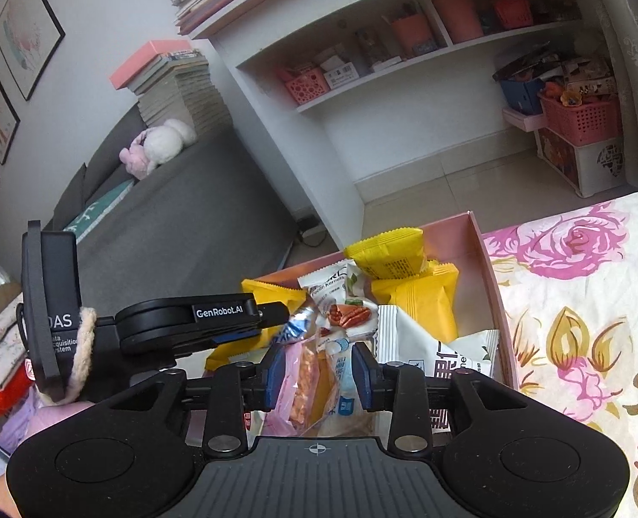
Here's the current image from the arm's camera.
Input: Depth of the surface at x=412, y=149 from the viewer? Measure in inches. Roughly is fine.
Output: Close to 41 inches.
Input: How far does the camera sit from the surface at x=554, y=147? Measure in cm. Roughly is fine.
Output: 71 centimetres from the camera.
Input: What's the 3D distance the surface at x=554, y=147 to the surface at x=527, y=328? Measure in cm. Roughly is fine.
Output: That's roughly 85 centimetres.
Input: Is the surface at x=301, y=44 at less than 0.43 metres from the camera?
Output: no
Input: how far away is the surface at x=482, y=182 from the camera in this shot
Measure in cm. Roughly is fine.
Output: Approximately 92 centimetres.
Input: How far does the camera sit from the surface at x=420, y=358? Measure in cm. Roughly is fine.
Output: Approximately 13 centimetres.
